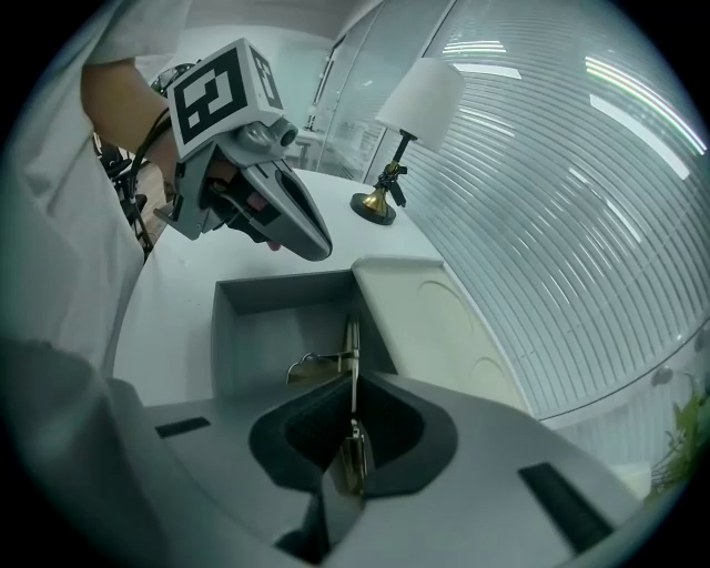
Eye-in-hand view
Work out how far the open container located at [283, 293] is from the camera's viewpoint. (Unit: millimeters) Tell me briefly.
About 155 mm from the camera.
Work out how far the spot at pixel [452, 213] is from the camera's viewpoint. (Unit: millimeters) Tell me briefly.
About 413 mm from the camera.
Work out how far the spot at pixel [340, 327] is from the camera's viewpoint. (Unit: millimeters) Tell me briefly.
About 184 mm from the camera.
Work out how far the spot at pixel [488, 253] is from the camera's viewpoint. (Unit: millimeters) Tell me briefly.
About 336 mm from the camera.
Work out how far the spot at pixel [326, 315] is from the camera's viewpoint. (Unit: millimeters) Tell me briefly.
About 189 mm from the camera.
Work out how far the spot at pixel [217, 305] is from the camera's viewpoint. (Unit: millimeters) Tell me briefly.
About 105 mm from the camera.
